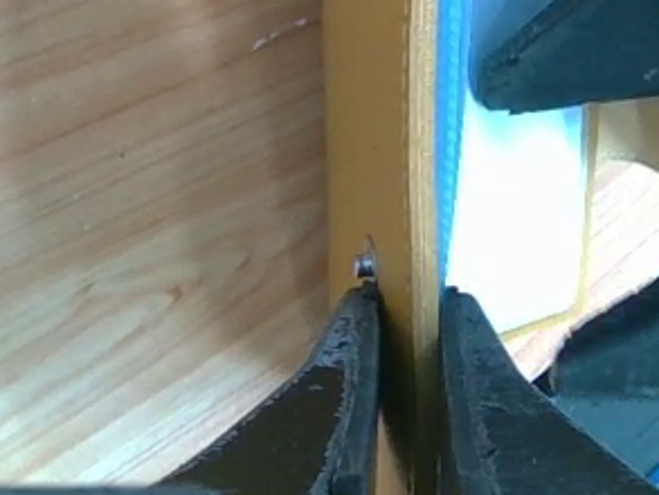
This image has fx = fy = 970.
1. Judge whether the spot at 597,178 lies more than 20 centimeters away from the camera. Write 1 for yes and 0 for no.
1
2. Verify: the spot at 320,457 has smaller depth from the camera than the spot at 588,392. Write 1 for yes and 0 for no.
1
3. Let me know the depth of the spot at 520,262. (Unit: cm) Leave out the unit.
22.8
